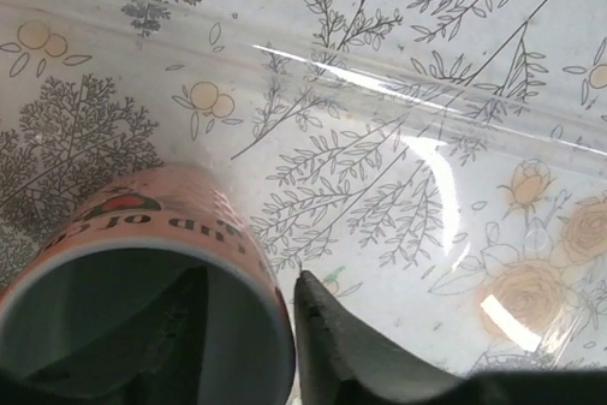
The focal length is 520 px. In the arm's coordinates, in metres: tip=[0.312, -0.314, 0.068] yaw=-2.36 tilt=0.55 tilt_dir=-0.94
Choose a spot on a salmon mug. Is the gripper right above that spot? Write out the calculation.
Salmon mug: pixel (156, 225)
Where the gripper would land: (248, 277)
Gap right in the image ≈ -0.023 m
Gap up in the image ≈ 0.027 m
Image right, in the arm's axes = (cos(yaw), sin(yaw)) = (cos(-2.36), sin(-2.36)) = (-0.710, -0.704)
Image up, in the arm's axes = (-sin(yaw), cos(yaw)) = (0.704, -0.710)
Move = gap right × image right + gap up × image up = -0.023 × (-0.710, -0.704) + 0.027 × (0.704, -0.710) = (0.035, -0.003) m
Goal = tip + move = (0.312, -0.314) + (0.035, -0.003) = (0.347, -0.317) m
Distance to move = √(0.035² + (-0.003)²) = 0.035 m
Lined up (within 0.02 m)? 0.035 ≥ 0.02, so no
